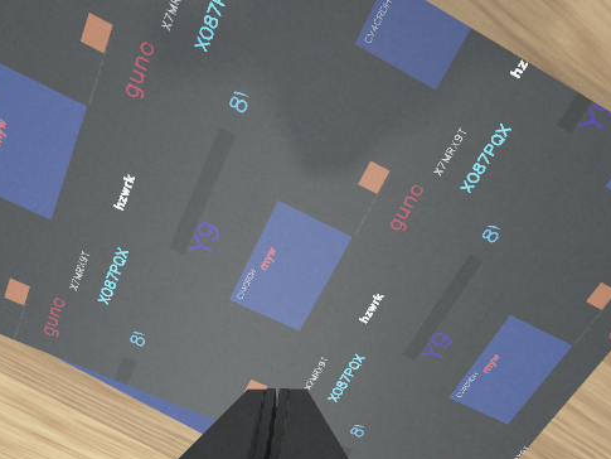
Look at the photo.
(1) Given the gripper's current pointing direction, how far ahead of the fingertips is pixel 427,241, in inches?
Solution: ~2.5in
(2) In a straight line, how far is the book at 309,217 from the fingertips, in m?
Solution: ~0.067m
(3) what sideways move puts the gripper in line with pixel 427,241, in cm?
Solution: right by 4.7cm
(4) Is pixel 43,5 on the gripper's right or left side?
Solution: left
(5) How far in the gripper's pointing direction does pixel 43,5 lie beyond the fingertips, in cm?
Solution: ~6.2cm
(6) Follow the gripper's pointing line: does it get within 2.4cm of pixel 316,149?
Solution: no
